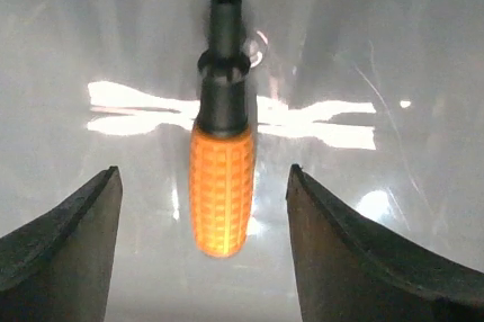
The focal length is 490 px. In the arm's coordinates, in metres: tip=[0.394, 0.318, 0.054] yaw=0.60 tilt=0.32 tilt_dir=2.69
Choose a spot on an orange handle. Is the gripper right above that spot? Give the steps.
Orange handle: at (220, 187)
Spot straight below the gripper: (209, 157)
Offset right in the image ≈ 0.004 m
Offset up in the image ≈ -0.011 m
Image right, in the arm's axes = (cos(yaw), sin(yaw)) = (cos(0.60), sin(0.60)) = (0.825, 0.565)
Image up, in the arm's axes = (-sin(yaw), cos(yaw)) = (-0.565, 0.825)
Move = offset right × image right + offset up × image up = 0.004 × (0.825, 0.565) + (-0.011) × (-0.565, 0.825) = (0.010, -0.007) m
Goal = tip + move = (0.394, 0.318) + (0.010, -0.007) = (0.404, 0.311) m
Length of the move = √(0.010² + (-0.007)²) = 0.012 m
Lined up (within 0.02 m)? 0.012 < 0.02, so yes
